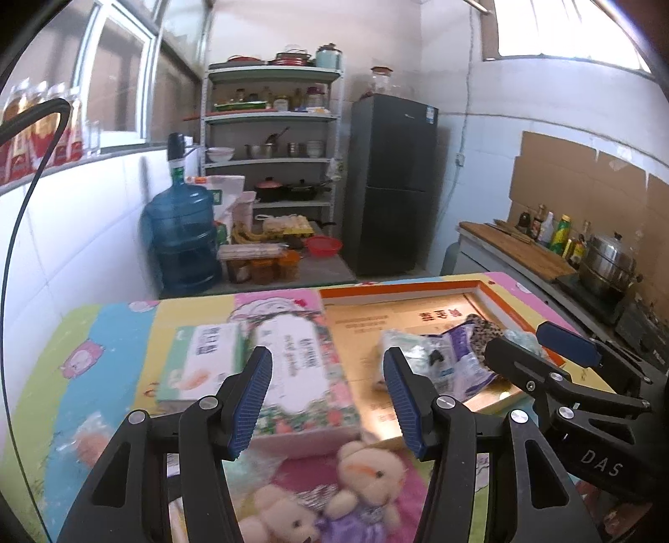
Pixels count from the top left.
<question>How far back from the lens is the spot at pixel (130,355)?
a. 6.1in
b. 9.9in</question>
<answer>b</answer>
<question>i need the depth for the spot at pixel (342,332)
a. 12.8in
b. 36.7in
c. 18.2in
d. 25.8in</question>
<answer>a</answer>
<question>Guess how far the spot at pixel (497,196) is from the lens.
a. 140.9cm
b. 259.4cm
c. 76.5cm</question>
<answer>a</answer>
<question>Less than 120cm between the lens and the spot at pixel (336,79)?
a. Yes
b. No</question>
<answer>b</answer>
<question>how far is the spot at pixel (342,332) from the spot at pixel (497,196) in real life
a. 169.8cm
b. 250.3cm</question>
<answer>a</answer>
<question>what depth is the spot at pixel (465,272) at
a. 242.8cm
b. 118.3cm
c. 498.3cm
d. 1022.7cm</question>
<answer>b</answer>
